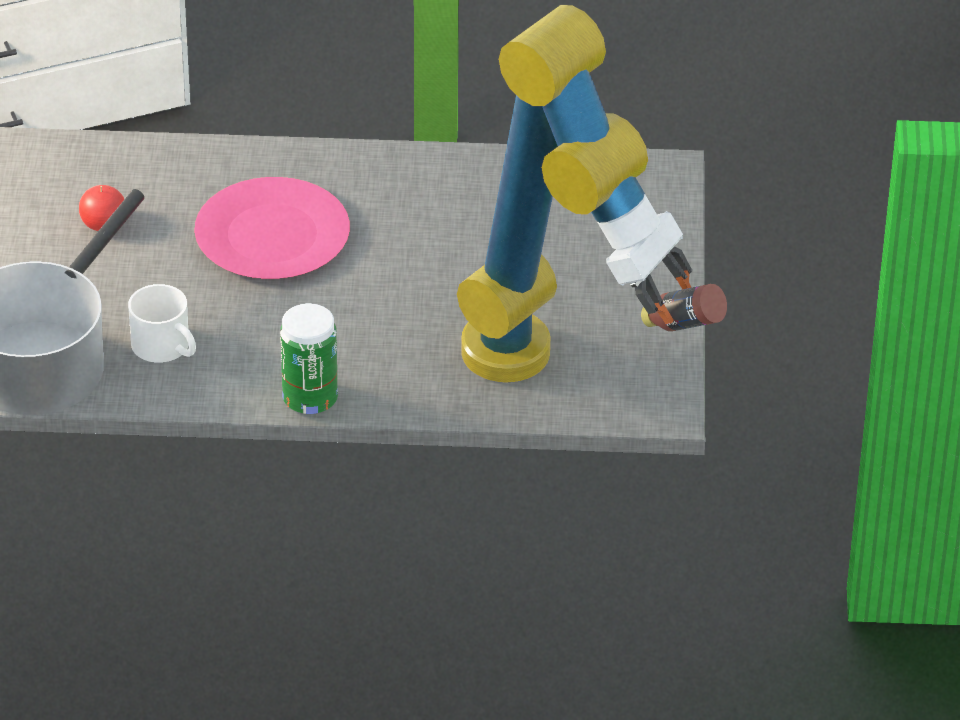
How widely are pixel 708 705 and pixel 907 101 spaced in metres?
1.553

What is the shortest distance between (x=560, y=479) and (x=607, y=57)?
1122 mm

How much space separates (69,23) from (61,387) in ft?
5.125

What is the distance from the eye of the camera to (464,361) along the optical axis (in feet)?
18.199

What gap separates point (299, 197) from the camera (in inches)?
228.40

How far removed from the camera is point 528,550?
20.601 ft

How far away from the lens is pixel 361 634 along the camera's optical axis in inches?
241.72

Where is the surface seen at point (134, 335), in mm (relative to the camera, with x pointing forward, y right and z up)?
(5535, -494, 35)

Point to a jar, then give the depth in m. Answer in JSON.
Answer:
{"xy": [309, 359], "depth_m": 5.394}

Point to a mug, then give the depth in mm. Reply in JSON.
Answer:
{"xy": [160, 324], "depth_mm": 5499}

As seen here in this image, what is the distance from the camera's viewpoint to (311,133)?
7.047 m

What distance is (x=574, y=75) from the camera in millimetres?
5109

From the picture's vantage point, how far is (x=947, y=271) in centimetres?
565.4

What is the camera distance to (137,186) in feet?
19.133

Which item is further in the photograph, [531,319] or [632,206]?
[531,319]

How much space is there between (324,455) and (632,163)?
1.432 metres

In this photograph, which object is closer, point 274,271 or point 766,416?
point 274,271

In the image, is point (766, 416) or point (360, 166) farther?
point (766, 416)

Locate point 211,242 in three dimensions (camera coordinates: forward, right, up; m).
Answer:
(5.721, -0.396, 0.173)
